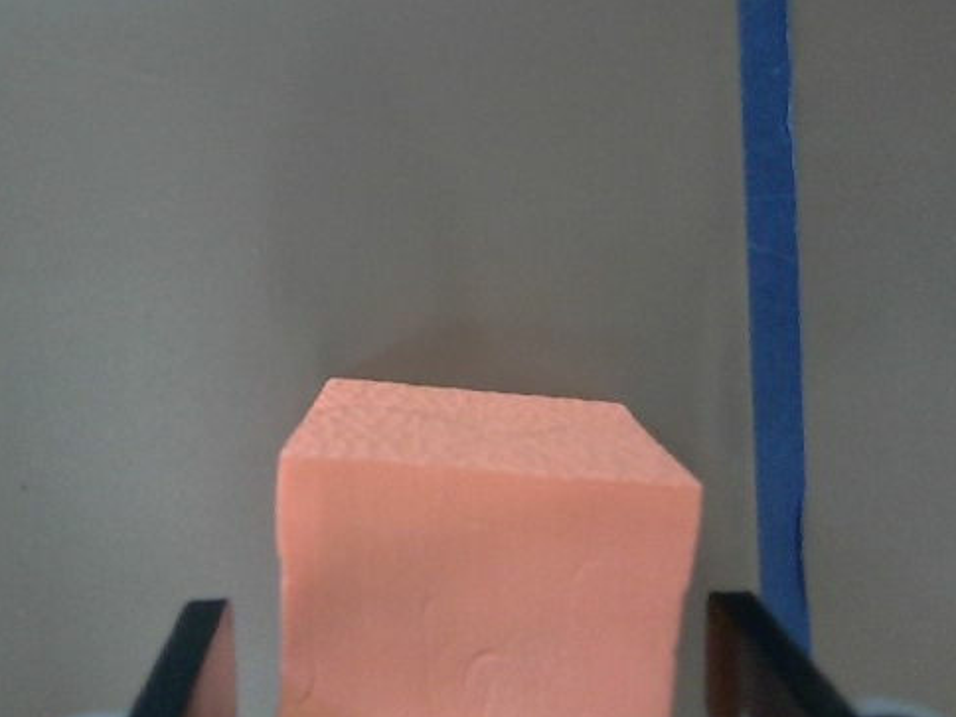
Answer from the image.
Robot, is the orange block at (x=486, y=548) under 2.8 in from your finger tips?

yep

